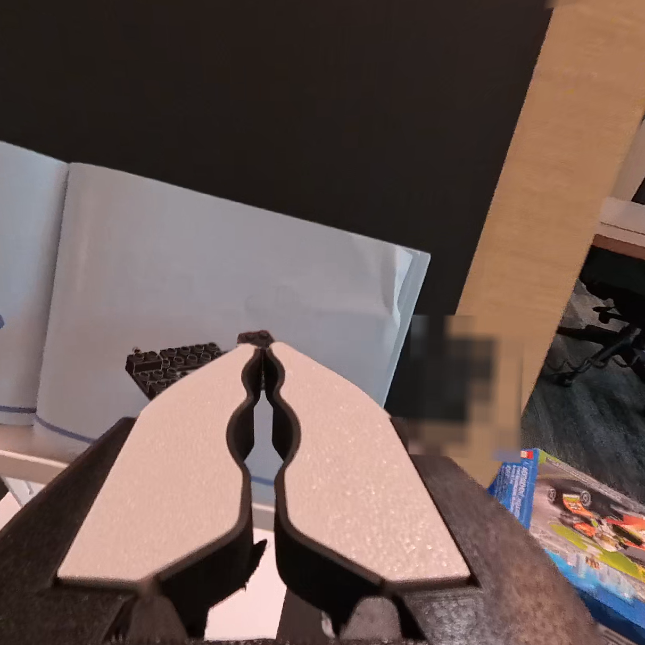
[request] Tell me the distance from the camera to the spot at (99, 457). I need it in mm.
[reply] Roughly 76 mm
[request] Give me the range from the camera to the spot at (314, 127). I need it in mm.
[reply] Roughly 158 mm
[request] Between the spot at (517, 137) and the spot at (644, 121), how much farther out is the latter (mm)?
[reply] Roughly 4471 mm
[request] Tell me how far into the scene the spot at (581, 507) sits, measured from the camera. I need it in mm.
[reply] Roughly 392 mm
